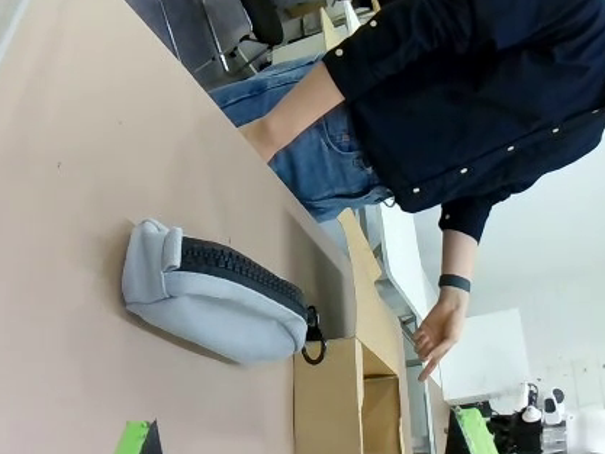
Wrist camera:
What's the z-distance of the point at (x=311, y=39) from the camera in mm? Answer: 2749 millimeters
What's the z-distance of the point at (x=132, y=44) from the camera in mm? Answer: 480 millimeters
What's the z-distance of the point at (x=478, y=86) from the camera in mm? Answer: 766 millimeters
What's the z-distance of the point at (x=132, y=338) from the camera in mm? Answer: 388 millimeters
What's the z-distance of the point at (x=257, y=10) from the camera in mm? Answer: 2270 millimeters
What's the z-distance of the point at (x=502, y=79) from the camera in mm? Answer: 744 millimeters
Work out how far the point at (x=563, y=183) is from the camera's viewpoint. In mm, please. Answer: 2745 millimeters
